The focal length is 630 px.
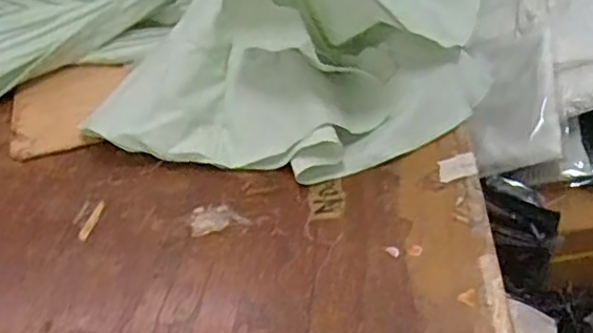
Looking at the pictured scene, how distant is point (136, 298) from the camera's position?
0.403 meters

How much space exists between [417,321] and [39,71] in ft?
1.376

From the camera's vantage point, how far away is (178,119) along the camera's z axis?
19.46 inches

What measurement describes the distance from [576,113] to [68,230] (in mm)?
883

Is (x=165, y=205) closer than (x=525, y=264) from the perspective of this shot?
Yes

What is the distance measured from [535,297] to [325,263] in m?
0.800

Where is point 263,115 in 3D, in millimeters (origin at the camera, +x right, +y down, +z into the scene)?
(-24, -40, 501)

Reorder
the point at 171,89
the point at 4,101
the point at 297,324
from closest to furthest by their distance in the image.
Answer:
the point at 297,324
the point at 171,89
the point at 4,101

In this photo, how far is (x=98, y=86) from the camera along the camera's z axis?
57.8cm

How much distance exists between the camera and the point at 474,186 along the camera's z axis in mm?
435

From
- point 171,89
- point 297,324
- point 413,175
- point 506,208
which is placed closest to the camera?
point 297,324

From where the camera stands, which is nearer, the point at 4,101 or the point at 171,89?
the point at 171,89

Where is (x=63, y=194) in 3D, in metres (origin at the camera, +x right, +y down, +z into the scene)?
(-0.166, 0.020, 0.486)

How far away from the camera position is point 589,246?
3.471 feet

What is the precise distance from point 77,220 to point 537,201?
2.665ft

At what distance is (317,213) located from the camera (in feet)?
1.434

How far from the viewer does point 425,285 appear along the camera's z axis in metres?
0.376

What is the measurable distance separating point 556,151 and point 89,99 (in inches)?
30.18

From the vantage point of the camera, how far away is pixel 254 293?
0.389 m

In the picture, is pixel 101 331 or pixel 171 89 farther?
pixel 171 89

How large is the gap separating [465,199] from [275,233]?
132 mm

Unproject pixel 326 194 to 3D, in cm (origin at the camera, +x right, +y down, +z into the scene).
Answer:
(2.2, 2.0, 44.8)

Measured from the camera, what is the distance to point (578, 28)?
105.8 centimetres
